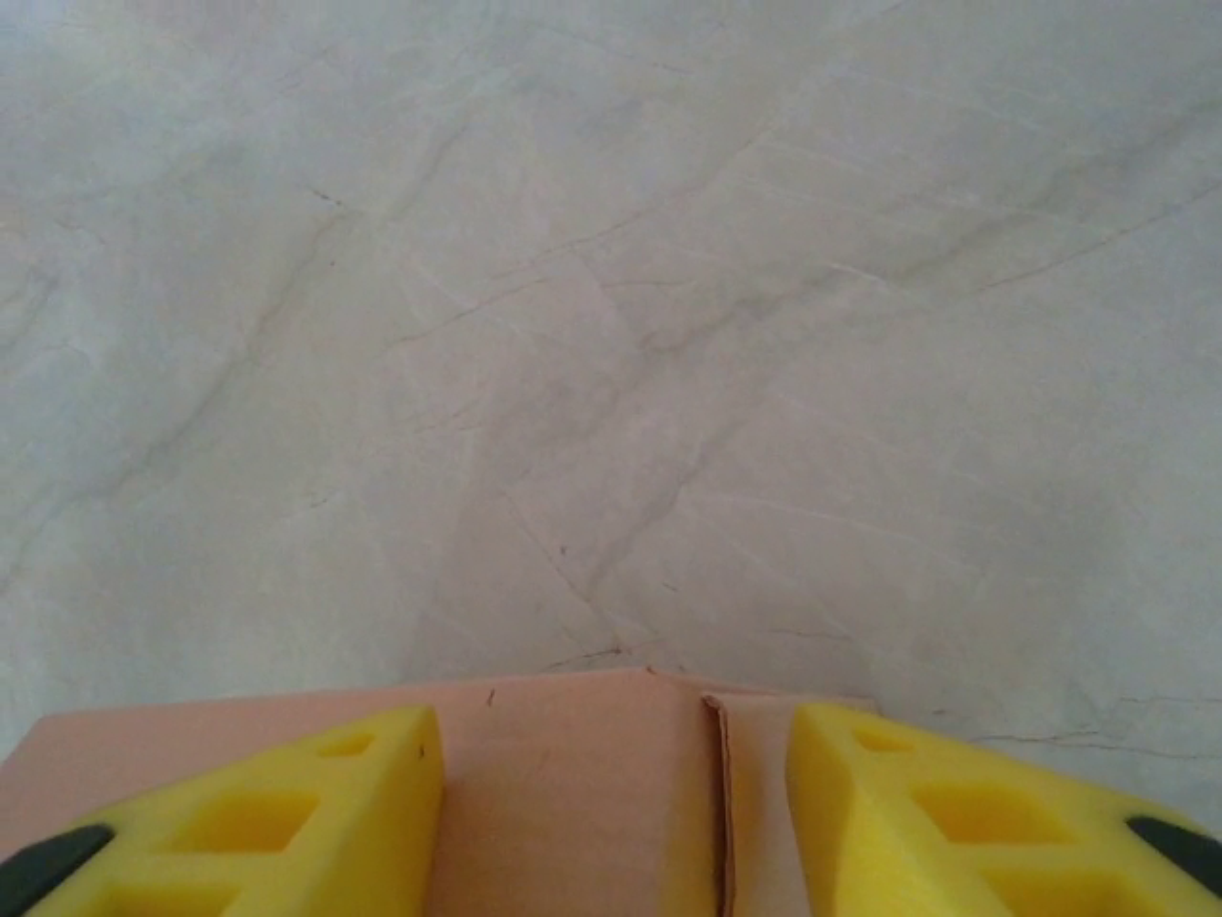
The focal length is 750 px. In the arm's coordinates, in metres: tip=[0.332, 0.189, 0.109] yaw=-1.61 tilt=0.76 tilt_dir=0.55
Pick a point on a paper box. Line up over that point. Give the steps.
Paper box: at (573, 805)
Going straight down, the gripper lands at: (614, 744)
Error right in the image: about -0.004 m
Error up in the image: about -0.006 m
Image right, in the arm's axes = (cos(yaw), sin(yaw)) = (cos(-1.61), sin(-1.61)) = (-0.039, -0.999)
Image up, in the arm's axes = (-sin(yaw), cos(yaw)) = (0.999, -0.039)
Move = error right * image right + error up * image up = -0.004 * (-0.039, -0.999) + (-0.006) * (0.999, -0.039) = (-0.006, 0.004) m
Target = tip + move = (0.332, 0.189) + (-0.006, 0.004) = (0.326, 0.193) m
Distance to move = sqrt((-0.006)^2 + 0.004^2) = 0.007 m
Lined up to begin with (within 0.02 m)? 0.007 < 0.02, so yes
